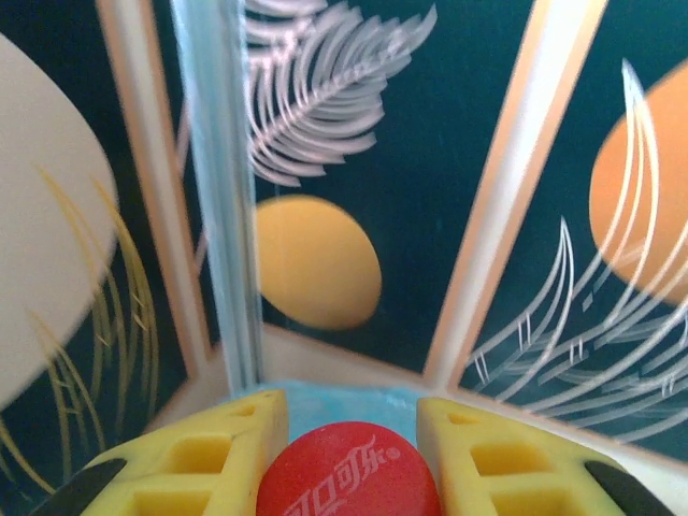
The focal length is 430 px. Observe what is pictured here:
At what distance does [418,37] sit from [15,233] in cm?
29.8

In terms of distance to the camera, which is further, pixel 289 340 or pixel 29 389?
pixel 289 340

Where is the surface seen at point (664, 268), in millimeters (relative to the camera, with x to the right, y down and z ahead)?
(261, 6, 340)

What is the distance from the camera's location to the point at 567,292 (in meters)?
0.383

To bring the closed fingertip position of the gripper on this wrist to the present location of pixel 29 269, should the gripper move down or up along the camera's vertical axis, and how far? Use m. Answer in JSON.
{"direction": "up", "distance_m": 0.029}

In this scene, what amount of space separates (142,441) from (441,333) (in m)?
0.423

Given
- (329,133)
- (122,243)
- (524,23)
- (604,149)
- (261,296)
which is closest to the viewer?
(524,23)

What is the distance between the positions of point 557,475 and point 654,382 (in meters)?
0.443

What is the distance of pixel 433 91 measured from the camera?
32.7 centimetres

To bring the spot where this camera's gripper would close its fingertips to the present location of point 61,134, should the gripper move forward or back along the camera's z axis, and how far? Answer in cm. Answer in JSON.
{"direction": "forward", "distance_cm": 17.2}

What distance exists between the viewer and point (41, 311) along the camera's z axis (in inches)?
11.25

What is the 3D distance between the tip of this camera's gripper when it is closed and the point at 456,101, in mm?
292

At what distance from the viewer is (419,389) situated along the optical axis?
20.86 inches

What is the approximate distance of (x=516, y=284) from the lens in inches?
15.61

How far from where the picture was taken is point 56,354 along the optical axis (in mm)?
307

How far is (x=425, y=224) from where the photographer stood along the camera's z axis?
0.395 meters

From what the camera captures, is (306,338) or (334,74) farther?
(306,338)

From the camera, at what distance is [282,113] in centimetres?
38.2

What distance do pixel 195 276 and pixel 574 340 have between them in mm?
388

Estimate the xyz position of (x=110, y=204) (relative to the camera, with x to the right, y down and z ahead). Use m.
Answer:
(-0.173, -0.042, 0.316)

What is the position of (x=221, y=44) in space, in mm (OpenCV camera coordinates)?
(-99, -179, 349)

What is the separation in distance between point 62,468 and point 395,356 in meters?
0.341

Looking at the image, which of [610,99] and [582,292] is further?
[582,292]

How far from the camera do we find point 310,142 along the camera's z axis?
1.275ft

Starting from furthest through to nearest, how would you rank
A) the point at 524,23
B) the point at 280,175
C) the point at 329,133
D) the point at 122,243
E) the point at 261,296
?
the point at 261,296, the point at 280,175, the point at 329,133, the point at 122,243, the point at 524,23

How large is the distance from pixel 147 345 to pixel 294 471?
377 millimetres

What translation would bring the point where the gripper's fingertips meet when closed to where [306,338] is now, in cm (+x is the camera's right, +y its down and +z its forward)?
(-4.7, 6.6, 45.8)
